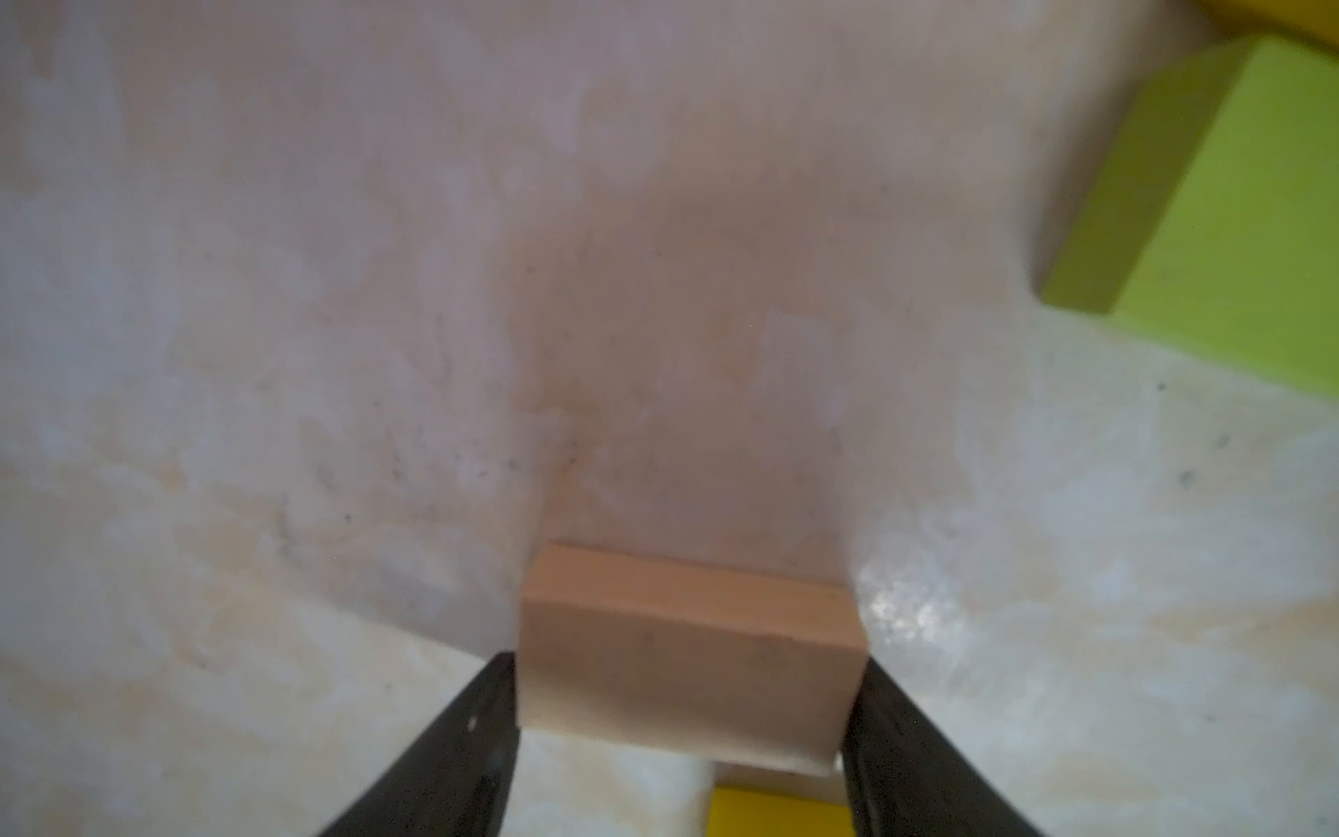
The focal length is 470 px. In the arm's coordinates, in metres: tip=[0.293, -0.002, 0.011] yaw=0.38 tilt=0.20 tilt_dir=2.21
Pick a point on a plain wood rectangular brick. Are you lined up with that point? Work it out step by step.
Plain wood rectangular brick: pixel (685, 623)
Where the gripper would land: (677, 680)
Error right in the picture ≈ 0.001 m
Error up in the picture ≈ 0.022 m
Picture right, in the arm's axes = (cos(yaw), sin(yaw)) = (cos(0.38), sin(0.38)) = (0.929, 0.371)
Picture up, in the arm's axes = (-sin(yaw), cos(yaw)) = (-0.371, 0.929)
Move = error right × picture right + error up × picture up = 0.001 × (0.929, 0.371) + 0.022 × (-0.371, 0.929) = (-0.007, 0.021) m
New position = tip + move = (0.293, -0.002) + (-0.007, 0.021) = (0.286, 0.019) m
Length of the move = √((-0.007)² + 0.021²) = 0.022 m
Lined up (within 0.02 m)? 0.022 ≥ 0.02, so no
